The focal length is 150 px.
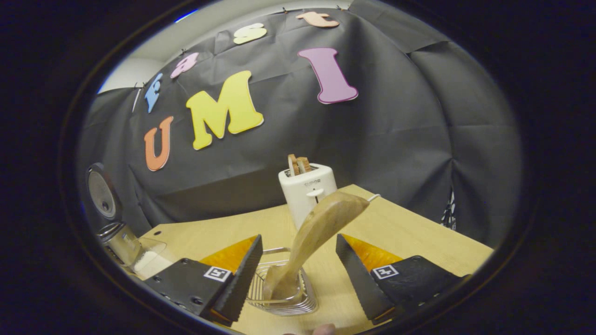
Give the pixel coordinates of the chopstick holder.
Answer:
(282, 298)

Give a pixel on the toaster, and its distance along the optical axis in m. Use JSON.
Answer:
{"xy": [307, 186], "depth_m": 0.337}

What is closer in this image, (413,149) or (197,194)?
(413,149)

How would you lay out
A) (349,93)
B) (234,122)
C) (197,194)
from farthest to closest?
(197,194) > (234,122) > (349,93)

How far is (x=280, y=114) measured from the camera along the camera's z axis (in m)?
0.494

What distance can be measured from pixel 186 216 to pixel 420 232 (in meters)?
0.951

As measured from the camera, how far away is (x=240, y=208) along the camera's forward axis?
620 mm

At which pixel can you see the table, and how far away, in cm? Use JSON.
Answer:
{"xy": [418, 241], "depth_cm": 19.5}

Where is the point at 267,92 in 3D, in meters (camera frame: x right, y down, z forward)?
(-0.107, -0.374, 0.480)

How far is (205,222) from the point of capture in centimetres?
59.8

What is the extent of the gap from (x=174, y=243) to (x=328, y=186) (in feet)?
1.996

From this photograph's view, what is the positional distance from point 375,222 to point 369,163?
1.024 ft

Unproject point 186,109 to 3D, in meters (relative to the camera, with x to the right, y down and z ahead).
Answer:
(-0.538, -0.397, 0.527)

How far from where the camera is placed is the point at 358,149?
0.533m

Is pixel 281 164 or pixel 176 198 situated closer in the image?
pixel 281 164

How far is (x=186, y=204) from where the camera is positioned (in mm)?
624

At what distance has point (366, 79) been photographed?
429mm

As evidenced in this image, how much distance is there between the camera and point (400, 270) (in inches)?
2.40

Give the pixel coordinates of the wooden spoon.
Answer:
(316, 228)

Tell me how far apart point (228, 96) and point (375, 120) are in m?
0.587

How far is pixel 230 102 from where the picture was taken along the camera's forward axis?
19.69 inches
